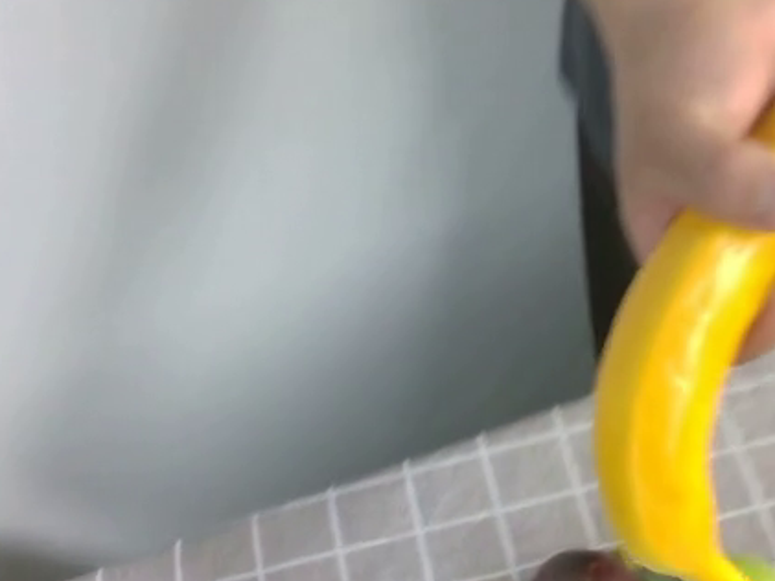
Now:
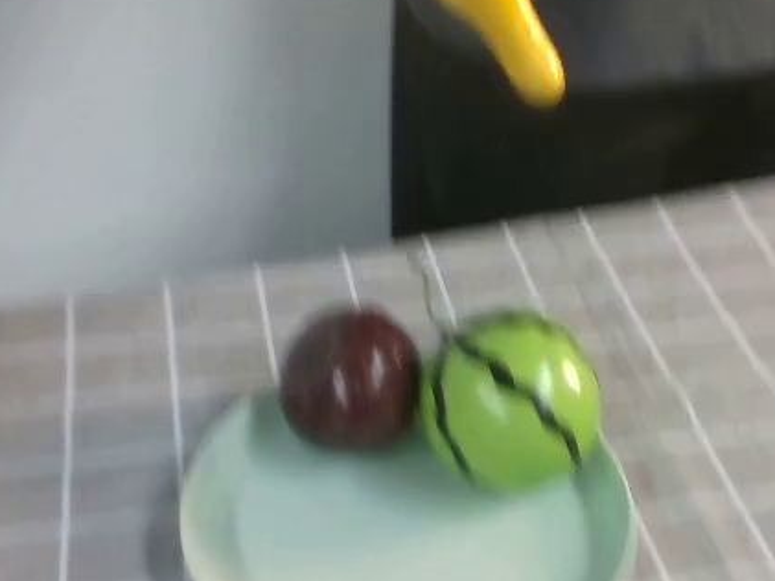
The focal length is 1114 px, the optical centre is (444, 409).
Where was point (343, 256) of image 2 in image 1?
[553, 416]
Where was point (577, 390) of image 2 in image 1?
out of view
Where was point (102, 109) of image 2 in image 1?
[302, 205]
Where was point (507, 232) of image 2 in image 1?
hidden
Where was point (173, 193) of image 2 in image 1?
[373, 252]
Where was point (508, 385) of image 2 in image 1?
out of view
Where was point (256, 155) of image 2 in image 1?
[444, 205]
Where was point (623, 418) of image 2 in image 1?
out of view
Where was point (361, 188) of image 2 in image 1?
[544, 208]
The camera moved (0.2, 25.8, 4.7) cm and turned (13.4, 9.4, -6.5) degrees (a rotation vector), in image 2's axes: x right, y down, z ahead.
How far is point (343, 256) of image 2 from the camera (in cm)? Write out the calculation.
Same point in image 1: (553, 416)
Lens distortion: small
Corrected for the turn = (553, 416) rotated by (-13.4, -9.4, 6.5) degrees = (353, 684)
Disparity in y = 684 - 256 = 428 px
Pixels from centre = 684 - 409 = 275 px
Depth = (focal length * move down - pixels from centre * move ahead) / disparity = (1114 * 25.8 - 275 * 4.7) / 428 = (28741.2 - 1292.5) / 428 = 27448.7 / 428 = 64.1 cm
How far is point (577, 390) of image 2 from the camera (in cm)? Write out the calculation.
Same point in image 1: out of view, so can't triangulate
Estimated depth: about 46.1 cm
